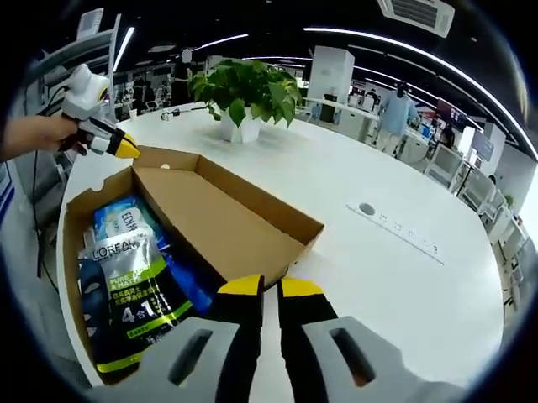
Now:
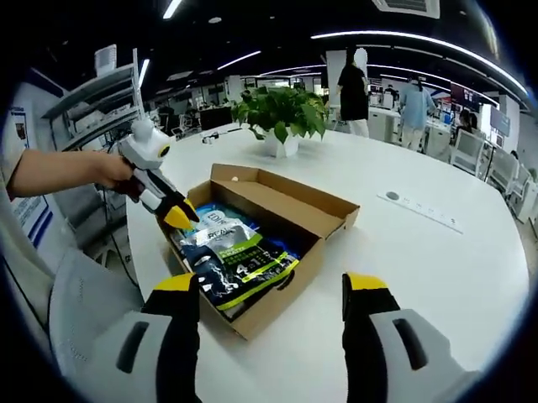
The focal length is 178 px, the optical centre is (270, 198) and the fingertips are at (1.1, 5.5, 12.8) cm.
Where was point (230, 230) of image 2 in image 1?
[134, 244]
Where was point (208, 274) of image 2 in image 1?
[94, 313]
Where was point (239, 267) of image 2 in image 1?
[126, 313]
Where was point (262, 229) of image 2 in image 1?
[172, 249]
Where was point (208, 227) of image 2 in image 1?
[115, 234]
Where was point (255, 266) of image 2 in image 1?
[145, 317]
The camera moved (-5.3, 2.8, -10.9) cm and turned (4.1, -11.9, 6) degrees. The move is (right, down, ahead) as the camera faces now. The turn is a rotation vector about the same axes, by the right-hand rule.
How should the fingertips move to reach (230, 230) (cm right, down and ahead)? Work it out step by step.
Same point in image 1: (134, 244)
Lens distortion: too large to triangulate
Estimated depth: about 29.7 cm
Right of the camera: about -6.8 cm
Down from the camera: about 5.5 cm
From the fingertips = (right, down, depth) - fingertips = (-6.8, 5.5, 29.7) - (1.1, 5.5, 12.8) = (-7.9, 0.0, 16.9) cm
Between the fingers? no
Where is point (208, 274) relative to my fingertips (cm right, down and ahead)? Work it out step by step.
Same point in image 1: (94, 313)
Lens distortion: too large to triangulate
Estimated depth: about 20.0 cm
Right of the camera: about -7.7 cm
Down from the camera: about 9.7 cm
From the fingertips = (right, down, depth) - fingertips = (-7.7, 9.7, 20.0) - (1.1, 5.5, 12.8) = (-8.8, 4.2, 7.2) cm
Between the fingers? no
